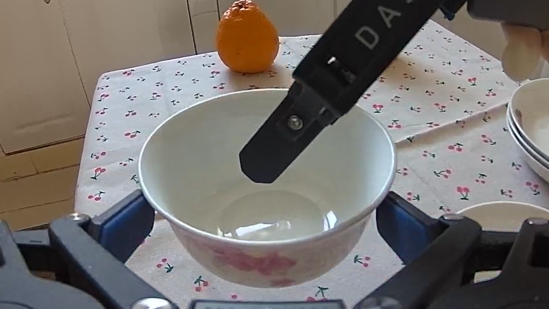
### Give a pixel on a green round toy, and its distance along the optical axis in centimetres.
This photo doesn't show any green round toy.

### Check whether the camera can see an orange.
Yes

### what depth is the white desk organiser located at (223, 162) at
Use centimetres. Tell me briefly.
I don't see a white desk organiser.

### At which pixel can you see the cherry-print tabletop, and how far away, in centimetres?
(443, 149), 35.3 cm

